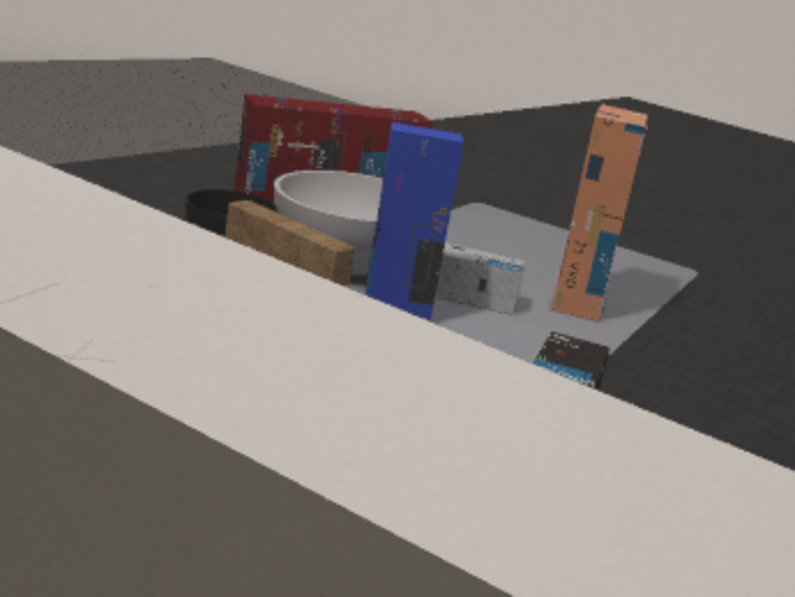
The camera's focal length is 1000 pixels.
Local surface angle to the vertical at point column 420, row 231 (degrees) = 0 deg
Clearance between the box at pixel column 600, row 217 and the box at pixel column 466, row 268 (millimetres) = 27 millimeters
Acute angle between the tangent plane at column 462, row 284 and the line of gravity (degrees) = 0 deg
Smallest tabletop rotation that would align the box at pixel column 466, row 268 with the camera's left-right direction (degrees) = 13 deg
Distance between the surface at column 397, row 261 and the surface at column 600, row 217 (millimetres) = 161 millimeters
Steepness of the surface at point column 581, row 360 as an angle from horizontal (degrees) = 0 deg
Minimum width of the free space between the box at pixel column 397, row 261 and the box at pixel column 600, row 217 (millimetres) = 106 millimeters
